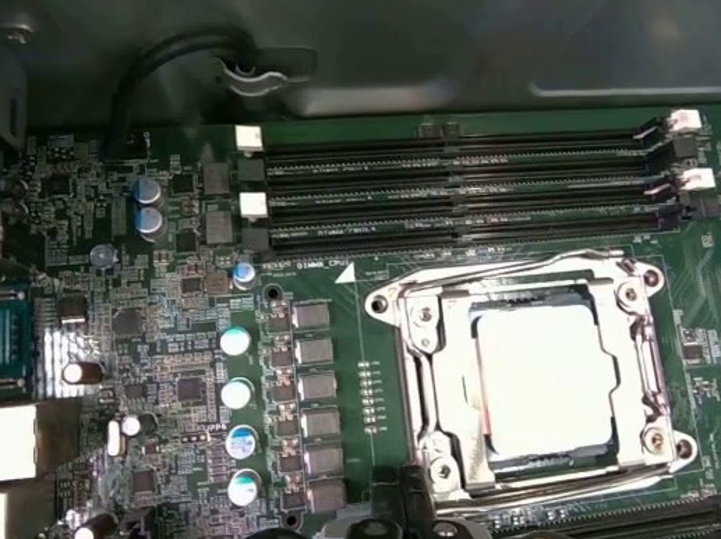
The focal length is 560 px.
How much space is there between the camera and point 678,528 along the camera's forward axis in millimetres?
171

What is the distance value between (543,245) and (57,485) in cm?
16.2

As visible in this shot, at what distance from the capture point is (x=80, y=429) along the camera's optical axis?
0.509ft

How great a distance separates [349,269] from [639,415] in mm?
101

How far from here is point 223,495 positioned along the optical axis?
158 millimetres

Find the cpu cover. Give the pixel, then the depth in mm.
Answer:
(420,387), 167 mm

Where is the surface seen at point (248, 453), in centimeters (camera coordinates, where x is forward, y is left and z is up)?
(15.3, 3.1, -5.1)

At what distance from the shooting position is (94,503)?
153 mm

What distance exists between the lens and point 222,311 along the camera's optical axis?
16.6cm

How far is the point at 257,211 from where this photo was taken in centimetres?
15.3

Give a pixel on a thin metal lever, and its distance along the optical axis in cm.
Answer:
[530, 265], 18.0 cm

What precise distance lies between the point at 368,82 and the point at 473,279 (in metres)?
0.070

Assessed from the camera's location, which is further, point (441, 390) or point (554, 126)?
point (554, 126)

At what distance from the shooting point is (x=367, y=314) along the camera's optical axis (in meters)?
0.172

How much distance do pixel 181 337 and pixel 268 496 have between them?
5.3 cm

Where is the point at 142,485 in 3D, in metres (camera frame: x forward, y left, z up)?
(0.155, 0.061, -0.061)

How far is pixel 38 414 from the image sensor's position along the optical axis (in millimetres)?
130

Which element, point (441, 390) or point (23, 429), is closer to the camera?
point (23, 429)

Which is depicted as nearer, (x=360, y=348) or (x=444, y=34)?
(x=444, y=34)
